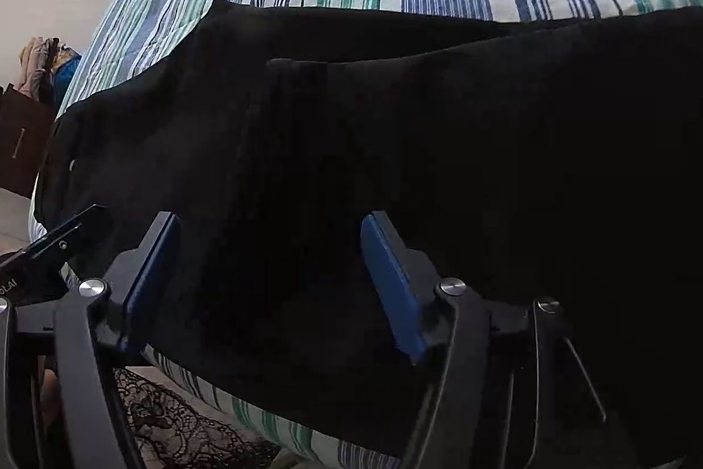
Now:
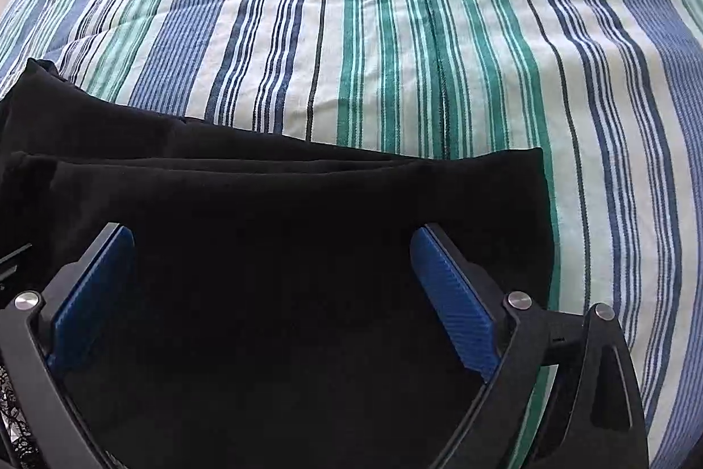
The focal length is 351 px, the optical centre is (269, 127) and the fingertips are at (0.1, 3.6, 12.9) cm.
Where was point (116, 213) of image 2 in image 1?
[500, 92]
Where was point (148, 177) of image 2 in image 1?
[559, 36]
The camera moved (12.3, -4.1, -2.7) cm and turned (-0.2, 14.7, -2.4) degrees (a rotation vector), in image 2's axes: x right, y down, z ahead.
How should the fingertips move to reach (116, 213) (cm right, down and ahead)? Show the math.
Same point in image 1: (500, 92)
Lens distortion: too large to triangulate
Depth by eye ≈ 14.7 cm
Right of the camera ≈ -7.0 cm
Down from the camera ≈ 3.9 cm
From the fingertips = (right, down, depth) − fingertips = (-7.0, 3.9, 14.7) − (0.1, 3.6, 12.9) = (-7.1, 0.3, 1.8) cm
Would closing now pinch that exact spot? no
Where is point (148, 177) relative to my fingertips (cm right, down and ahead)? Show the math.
Same point in image 1: (559, 36)
Lens distortion: too large to triangulate
Depth by eye ≈ 14.3 cm
Right of the camera ≈ -5.2 cm
Down from the camera ≈ 2.1 cm
From the fingertips = (right, down, depth) − fingertips = (-5.2, 2.1, 14.3) − (0.1, 3.6, 12.9) = (-5.3, -1.5, 1.4) cm
Would closing now pinch that exact spot? no
